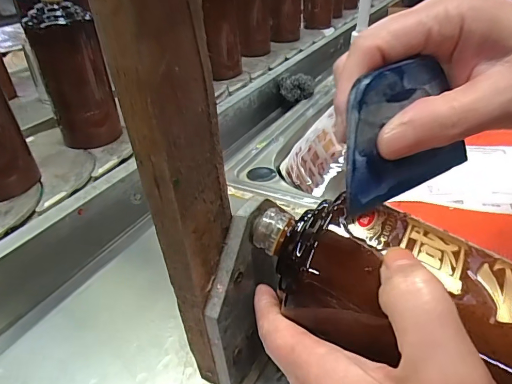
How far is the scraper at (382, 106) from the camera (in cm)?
17.8
